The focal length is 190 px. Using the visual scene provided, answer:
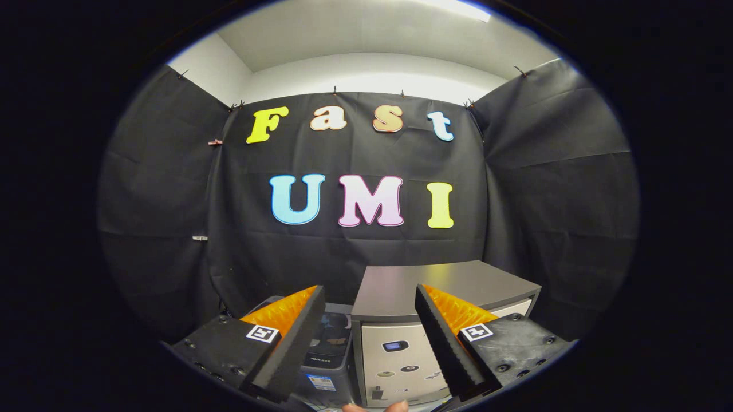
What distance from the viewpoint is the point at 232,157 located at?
0.953m

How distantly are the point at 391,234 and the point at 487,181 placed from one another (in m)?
0.715

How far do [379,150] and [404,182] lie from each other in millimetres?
264

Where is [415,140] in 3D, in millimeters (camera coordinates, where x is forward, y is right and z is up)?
(1073, 277, 528)

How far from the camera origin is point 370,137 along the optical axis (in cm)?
105.3

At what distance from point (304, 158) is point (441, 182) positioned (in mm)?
819

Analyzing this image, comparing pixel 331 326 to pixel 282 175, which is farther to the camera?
pixel 282 175

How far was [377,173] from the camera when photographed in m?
1.031

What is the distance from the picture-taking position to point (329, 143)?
102.5 centimetres

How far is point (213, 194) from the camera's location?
0.886 m

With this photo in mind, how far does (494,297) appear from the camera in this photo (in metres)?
0.257

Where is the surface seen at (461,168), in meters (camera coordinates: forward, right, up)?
(1.049, 0.563, 0.326)

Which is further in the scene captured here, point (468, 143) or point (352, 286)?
point (468, 143)

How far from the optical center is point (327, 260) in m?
0.952

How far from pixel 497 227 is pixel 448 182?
42.3cm

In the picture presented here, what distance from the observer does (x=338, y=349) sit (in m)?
0.384

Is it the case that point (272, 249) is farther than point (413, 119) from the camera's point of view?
No

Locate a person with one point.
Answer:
(397, 408)

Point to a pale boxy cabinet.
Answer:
(394, 355)

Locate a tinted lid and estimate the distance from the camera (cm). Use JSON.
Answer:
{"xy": [335, 335], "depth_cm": 45.7}
